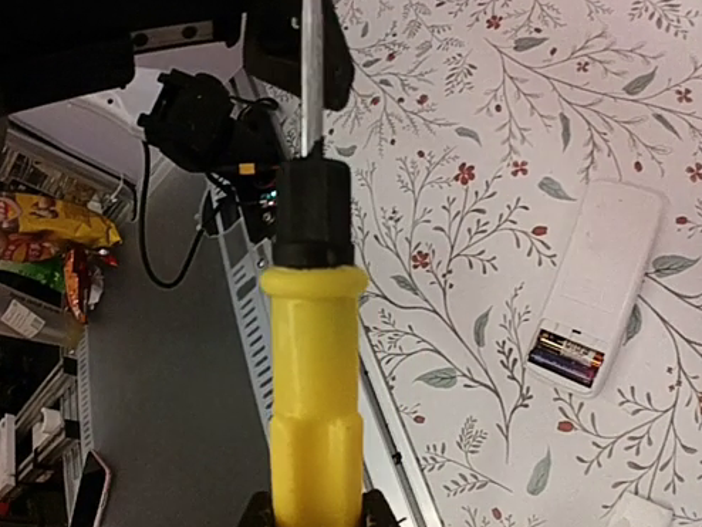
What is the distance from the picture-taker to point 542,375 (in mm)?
287

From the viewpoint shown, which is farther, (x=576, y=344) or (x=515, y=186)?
(x=515, y=186)

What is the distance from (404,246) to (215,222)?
268 millimetres

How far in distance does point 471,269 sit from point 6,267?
2.571ft

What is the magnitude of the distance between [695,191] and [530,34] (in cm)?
20.2

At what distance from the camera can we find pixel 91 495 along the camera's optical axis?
1.749 feet

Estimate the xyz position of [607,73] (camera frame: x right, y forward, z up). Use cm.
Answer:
(20.0, 32.1, 14.5)

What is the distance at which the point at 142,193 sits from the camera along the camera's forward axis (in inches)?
24.28

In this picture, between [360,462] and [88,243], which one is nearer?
[360,462]

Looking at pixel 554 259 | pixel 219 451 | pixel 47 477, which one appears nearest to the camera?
pixel 554 259

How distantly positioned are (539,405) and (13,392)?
10.687 feet

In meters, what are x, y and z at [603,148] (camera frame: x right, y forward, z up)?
(0.180, 0.308, 0.081)

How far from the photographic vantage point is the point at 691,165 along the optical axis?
264mm

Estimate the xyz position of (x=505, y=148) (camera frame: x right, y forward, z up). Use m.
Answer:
(0.121, 0.359, 0.089)

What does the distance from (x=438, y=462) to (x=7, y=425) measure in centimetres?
87.0

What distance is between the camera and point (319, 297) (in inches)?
2.98

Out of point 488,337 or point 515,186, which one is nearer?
point 488,337

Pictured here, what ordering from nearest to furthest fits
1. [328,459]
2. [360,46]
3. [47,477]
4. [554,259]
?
1. [328,459]
2. [554,259]
3. [360,46]
4. [47,477]

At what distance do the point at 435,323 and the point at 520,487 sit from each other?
132 mm

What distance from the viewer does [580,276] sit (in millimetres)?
277

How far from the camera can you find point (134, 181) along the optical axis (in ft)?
2.413

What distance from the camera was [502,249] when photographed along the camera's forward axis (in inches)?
13.19

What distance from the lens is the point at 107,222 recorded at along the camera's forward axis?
714mm
